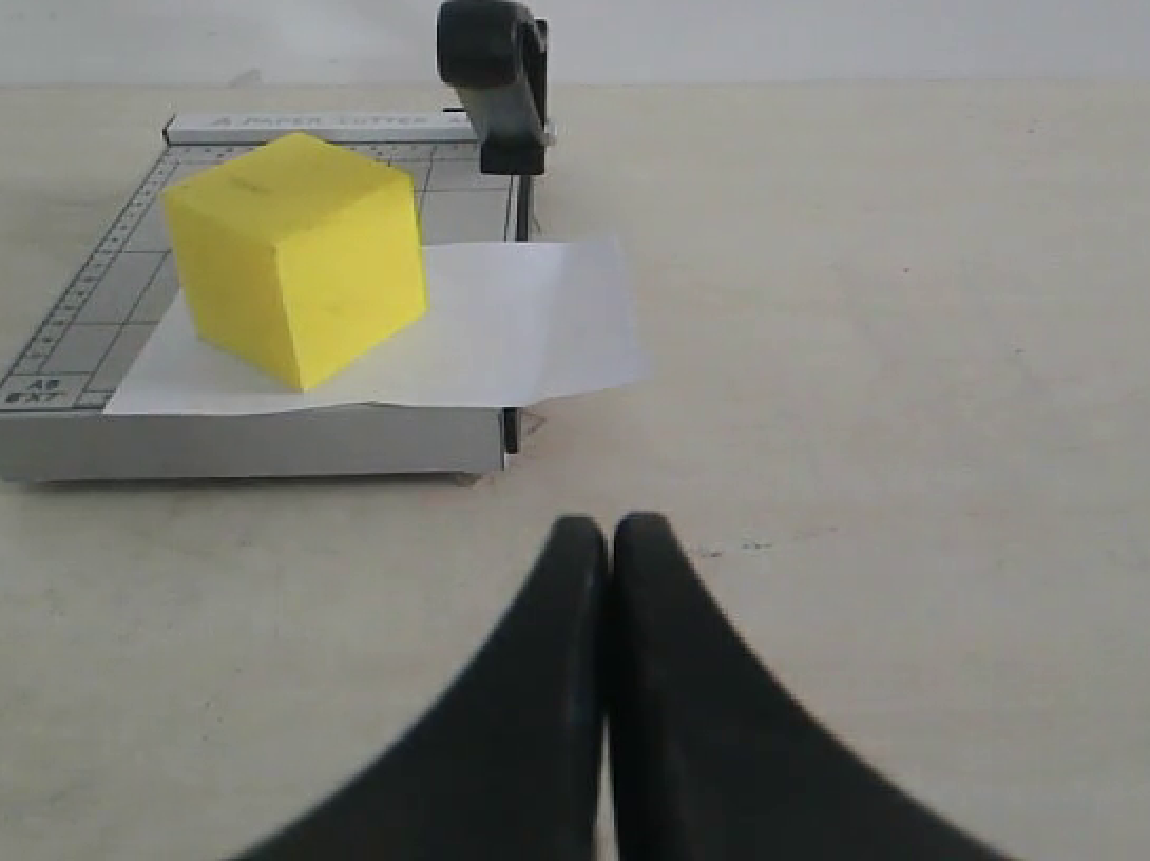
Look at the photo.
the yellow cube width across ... 9.2 centimetres
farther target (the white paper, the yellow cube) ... the white paper
